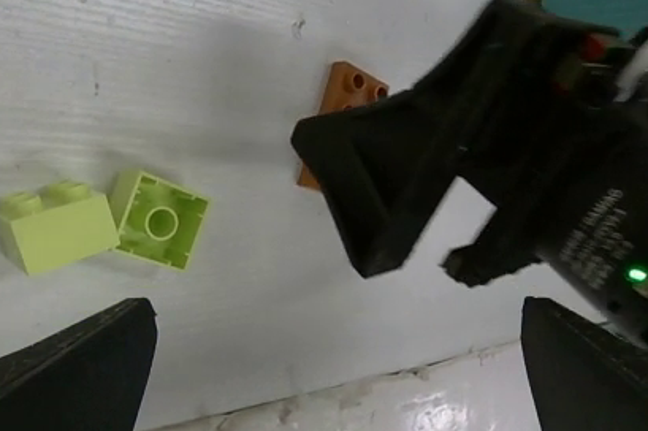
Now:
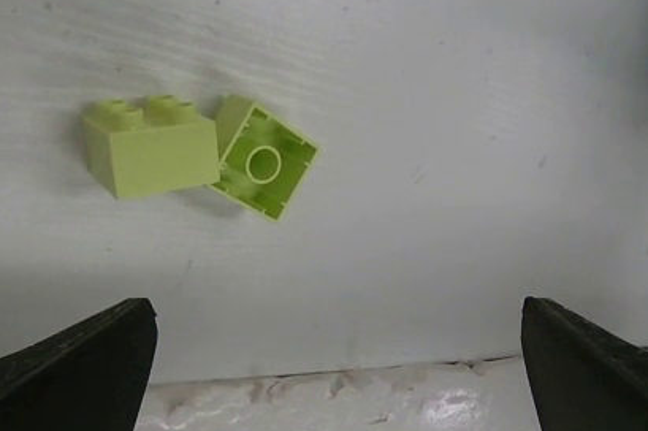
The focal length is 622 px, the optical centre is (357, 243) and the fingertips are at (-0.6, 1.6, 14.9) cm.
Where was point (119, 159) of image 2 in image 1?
[23, 241]
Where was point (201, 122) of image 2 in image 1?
[94, 197]
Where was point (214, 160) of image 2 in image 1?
[112, 227]
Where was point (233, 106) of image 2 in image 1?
[125, 179]
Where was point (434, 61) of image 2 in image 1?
[306, 105]
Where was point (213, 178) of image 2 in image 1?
[114, 242]
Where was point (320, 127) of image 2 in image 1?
[210, 183]
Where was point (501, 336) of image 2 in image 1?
[439, 339]
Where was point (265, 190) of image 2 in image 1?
[170, 246]
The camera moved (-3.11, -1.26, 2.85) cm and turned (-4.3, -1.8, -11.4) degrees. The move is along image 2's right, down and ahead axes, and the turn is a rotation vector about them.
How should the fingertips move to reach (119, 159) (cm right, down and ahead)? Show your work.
In image 1: (23, 241)
Lens distortion: small
Without the rotation = (23, 241) rotated by (4.3, 1.8, 11.4) degrees = (57, 131)
Disparity in x = 57 - 119 = -62 px
Pixels from centre = 57 - 357 = -300 px
Depth = (focal length * move right - pixels from centre * move ahead) / disparity = (622 * (-3.11) - (-300) * 2.85) / (-62) = (-1934.42 - (-855)) / (-62) = -1079.42 / (-62) = 17.4 cm
Right of the camera = (x - centre x) * depth / focal length = (119 - 357) * 17.4 / 622 = -6.7 cm
Down from the camera = (y - centre y) * depth / focal length = (159 - 243) * 17.4 / 622 = -2.3 cm
From the fingertips = (right, down, depth) - fingertips = (-6.7, -2.3, 17.4) - (-0.6, 1.6, 14.9) = (-6.1, -3.9, 2.5) cm
Between the fingers? no
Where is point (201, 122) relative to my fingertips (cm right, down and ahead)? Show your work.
In image 1: (94, 197)
Lens distortion: small
Without the rotation = (94, 197) rotated by (4.3, 1.8, 11.4) degrees = (133, 102)
Disparity in x = 133 - 201 = -68 px
Pixels from centre = 133 - 357 = -224 px
Depth = (focal length * move right - pixels from centre * move ahead) / disparity = (622 * (-3.11) - (-224) * 2.85) / (-68) = (-1934.42 - (-638.4)) / (-68) = -1296.02 / (-68) = 19.1 cm
Right of the camera = (x - centre x) * depth / focal length = (201 - 357) * 19.1 / 622 = -4.8 cm
Down from the camera = (y - centre y) * depth / focal length = (122 - 243) * 19.1 / 622 = -3.7 cm
From the fingertips = (right, down, depth) - fingertips = (-4.8, -3.7, 19.1) - (-0.6, 1.6, 14.9) = (-4.2, -5.3, 4.2) cm
Between the fingers? no
